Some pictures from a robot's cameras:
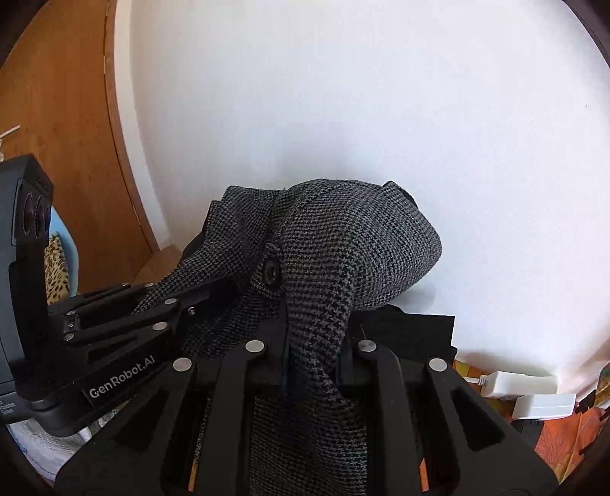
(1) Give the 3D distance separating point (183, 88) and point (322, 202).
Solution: 505 mm.
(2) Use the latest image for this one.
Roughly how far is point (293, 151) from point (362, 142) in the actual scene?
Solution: 96 mm.
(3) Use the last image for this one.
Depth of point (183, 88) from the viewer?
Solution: 391 mm.
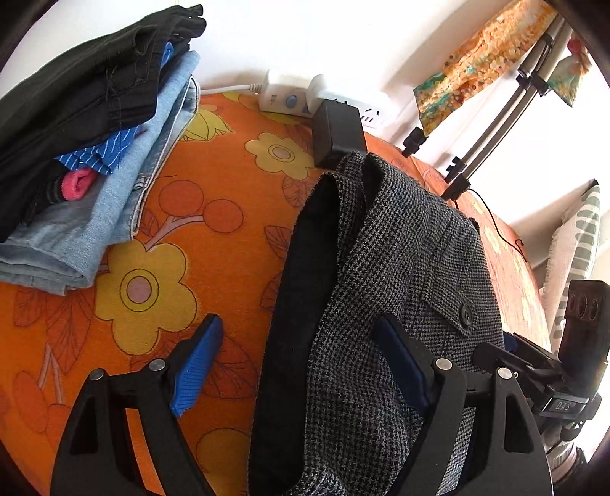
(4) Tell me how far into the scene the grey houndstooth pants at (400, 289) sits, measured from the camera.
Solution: 115 mm.
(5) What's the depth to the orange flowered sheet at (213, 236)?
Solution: 141 mm.
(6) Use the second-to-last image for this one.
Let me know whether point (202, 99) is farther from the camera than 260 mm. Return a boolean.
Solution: True
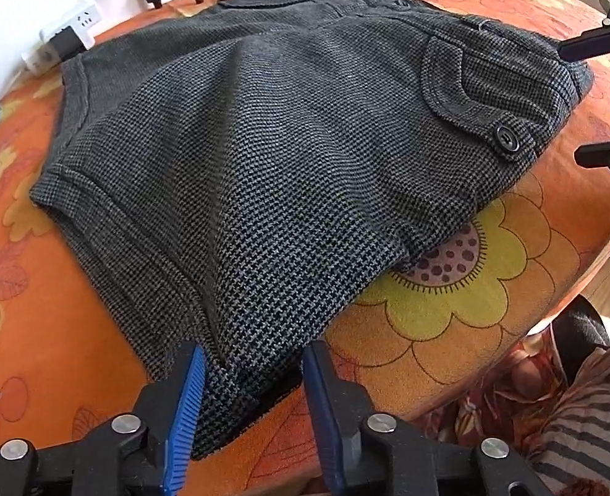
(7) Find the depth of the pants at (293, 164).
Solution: 173 mm.
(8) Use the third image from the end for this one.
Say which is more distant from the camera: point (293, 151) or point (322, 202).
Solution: Point (293, 151).
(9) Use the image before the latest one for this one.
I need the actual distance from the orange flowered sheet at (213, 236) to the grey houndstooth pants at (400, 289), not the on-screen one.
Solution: 115 mm.
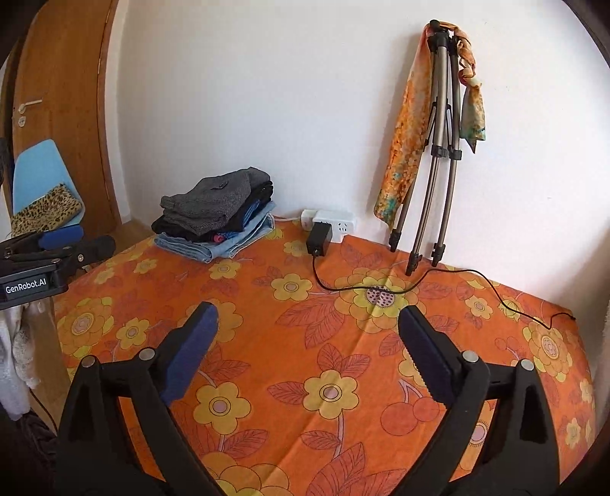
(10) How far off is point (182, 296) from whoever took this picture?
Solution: 367 mm.
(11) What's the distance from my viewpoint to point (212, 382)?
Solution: 236 mm.
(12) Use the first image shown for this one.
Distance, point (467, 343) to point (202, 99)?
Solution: 573 mm.
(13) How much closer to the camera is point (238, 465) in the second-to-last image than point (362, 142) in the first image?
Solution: 79 mm.
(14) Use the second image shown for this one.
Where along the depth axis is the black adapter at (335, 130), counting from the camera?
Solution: 179 mm.
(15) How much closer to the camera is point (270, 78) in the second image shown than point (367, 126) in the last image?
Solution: 251 mm.
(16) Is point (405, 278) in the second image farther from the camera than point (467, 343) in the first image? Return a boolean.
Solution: False
